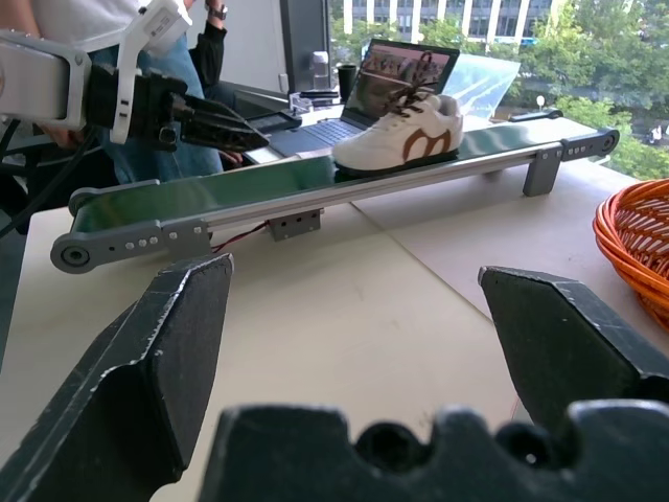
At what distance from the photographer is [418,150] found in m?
0.40

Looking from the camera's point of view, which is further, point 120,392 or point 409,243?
point 409,243

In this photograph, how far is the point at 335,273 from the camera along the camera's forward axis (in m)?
0.37

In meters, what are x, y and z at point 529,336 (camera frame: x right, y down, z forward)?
(0.040, 0.017, 0.083)

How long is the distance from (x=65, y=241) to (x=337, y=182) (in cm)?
23.2

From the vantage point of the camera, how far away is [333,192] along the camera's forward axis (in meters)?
0.39

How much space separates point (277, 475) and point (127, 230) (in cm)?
31.9

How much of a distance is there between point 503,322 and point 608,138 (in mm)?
506

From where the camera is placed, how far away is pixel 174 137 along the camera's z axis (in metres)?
0.35

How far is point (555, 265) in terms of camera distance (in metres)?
0.37

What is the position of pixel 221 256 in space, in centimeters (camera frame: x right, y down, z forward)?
(-2.5, 0.1, 9.6)

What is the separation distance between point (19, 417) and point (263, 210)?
0.23 metres

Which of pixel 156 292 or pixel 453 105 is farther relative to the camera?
pixel 453 105

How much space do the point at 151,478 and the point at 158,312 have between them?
0.085 ft

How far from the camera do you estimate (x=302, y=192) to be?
381 millimetres

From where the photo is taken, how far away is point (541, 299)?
0.257 ft

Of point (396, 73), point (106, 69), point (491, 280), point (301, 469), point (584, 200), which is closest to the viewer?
point (301, 469)

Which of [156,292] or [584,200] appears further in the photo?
[584,200]

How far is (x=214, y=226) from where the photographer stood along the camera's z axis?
0.36 meters

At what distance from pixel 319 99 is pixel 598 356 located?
0.89m

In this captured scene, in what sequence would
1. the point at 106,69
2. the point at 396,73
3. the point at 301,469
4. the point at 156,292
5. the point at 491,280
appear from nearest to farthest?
the point at 301,469, the point at 156,292, the point at 491,280, the point at 106,69, the point at 396,73

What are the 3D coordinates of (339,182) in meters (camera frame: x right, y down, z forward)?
(0.009, -0.068, 0.396)

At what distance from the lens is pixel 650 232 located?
14.79 inches
